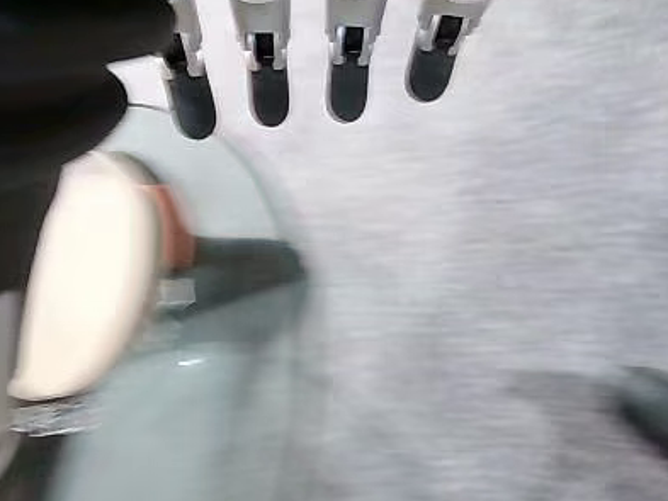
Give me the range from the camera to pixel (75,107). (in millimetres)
63 mm
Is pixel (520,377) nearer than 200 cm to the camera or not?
Yes
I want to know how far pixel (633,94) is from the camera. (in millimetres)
643 mm
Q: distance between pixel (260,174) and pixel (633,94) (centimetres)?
51.4 cm
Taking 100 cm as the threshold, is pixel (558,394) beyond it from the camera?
No
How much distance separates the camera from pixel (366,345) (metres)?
0.699 m
